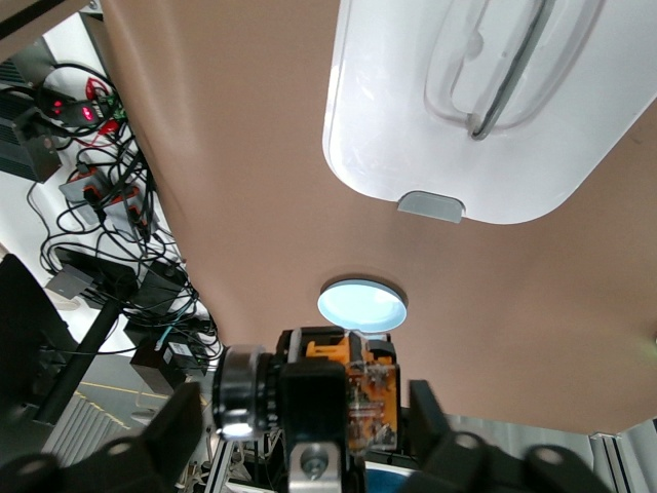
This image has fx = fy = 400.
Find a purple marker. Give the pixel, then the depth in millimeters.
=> purple marker not visible
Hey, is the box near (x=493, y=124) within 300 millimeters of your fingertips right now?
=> yes
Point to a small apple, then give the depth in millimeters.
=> can't see any small apple
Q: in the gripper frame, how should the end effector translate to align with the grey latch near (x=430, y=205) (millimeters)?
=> 112 millimeters to the right, 74 millimeters up
